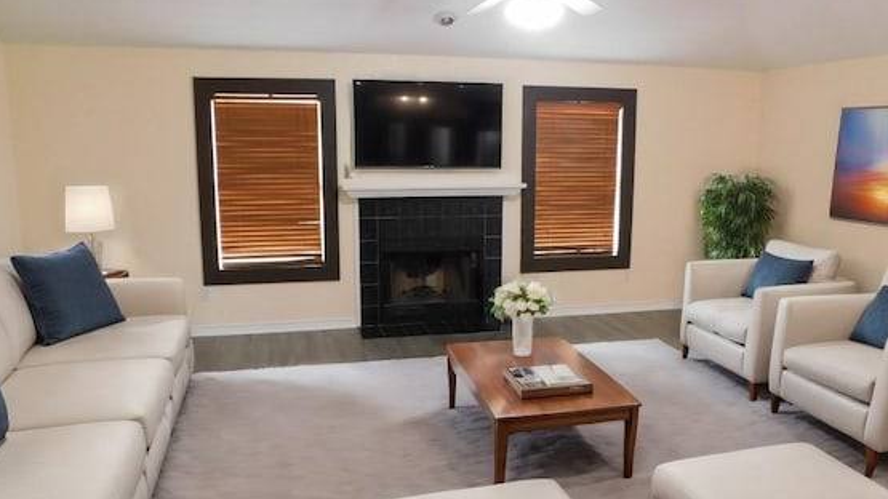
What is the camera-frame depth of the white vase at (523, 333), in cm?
362.3
